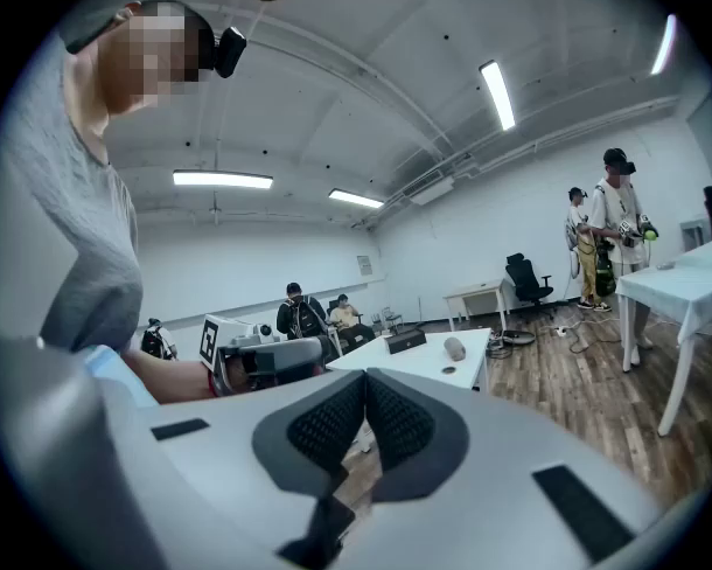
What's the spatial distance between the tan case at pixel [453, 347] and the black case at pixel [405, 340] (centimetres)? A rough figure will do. Best guess: 35 cm.
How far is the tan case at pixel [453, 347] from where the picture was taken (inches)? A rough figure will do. Around 29 in.
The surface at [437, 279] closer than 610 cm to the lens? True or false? True
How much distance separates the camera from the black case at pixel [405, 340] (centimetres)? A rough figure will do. Close to 104 cm.
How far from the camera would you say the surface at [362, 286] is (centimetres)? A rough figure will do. Close to 477 cm.
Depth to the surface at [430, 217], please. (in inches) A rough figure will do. Depth: 159 in.
